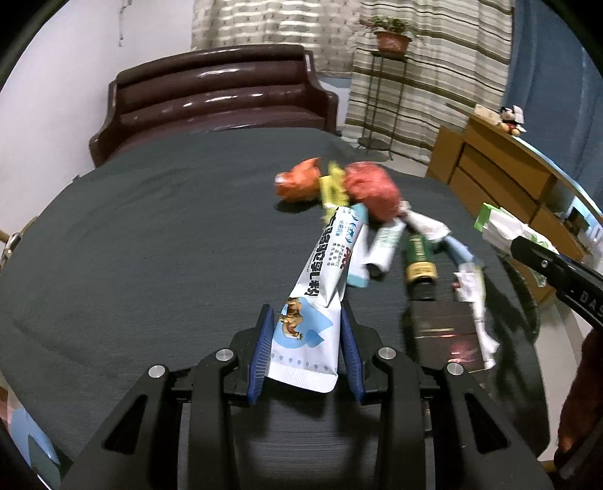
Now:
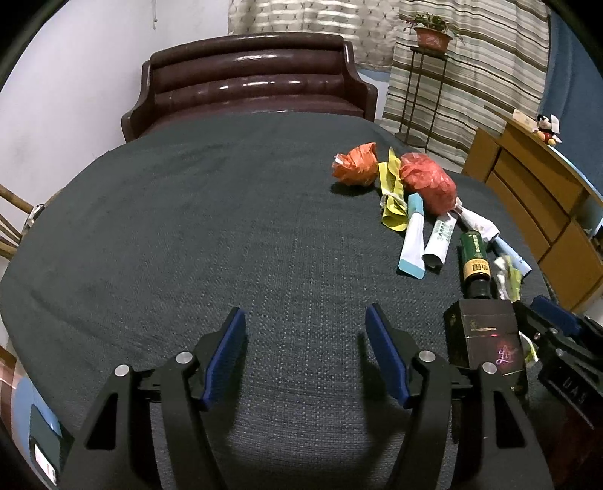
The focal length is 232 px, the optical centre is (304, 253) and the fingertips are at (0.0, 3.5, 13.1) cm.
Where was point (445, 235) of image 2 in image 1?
[389, 242]
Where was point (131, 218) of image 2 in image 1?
[99, 246]
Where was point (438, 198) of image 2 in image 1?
[380, 206]
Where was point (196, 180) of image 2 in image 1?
[160, 205]
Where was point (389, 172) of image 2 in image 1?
[331, 185]
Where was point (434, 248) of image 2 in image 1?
[375, 256]
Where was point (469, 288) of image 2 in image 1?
[413, 292]
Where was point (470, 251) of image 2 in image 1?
[411, 255]
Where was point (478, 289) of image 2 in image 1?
[422, 292]
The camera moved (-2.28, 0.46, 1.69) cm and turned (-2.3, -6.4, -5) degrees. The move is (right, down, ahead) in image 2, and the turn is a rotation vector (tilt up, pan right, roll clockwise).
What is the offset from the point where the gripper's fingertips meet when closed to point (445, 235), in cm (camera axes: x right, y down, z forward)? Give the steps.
Same point in image 1: (389, 242)
Lens distortion: too large to triangulate
Depth by eye: about 17.0 cm
Right of the camera: about 11.9 cm
Down from the camera: about -1.5 cm
From the fingertips = (right, down, depth) - fingertips = (11.9, -1.5, 17.0) - (0.0, 3.5, 13.1) = (11.9, -5.0, 3.9) cm
Between the fingers? no
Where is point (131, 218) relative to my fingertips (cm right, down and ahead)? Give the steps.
Same point in image 1: (99, 246)
Lens distortion: too large to triangulate
Depth by eye: about 19.2 cm
Right of the camera: about -18.3 cm
Down from the camera: about -3.8 cm
From the fingertips = (right, down, depth) - fingertips = (-18.3, -3.8, 19.2) - (0.0, 3.5, 13.1) = (-18.3, -7.3, 6.1) cm
Between the fingers? no
